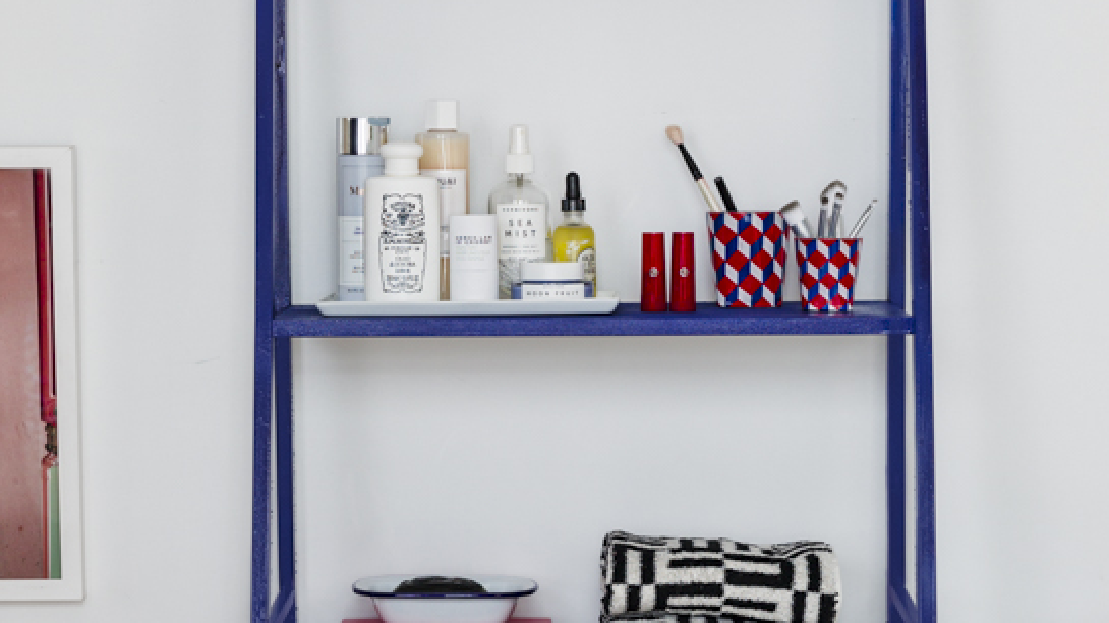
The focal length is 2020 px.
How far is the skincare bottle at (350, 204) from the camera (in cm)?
214.3
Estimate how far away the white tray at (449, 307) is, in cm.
205.7
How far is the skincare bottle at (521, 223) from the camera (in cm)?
211.3
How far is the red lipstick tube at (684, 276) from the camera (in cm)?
213.5
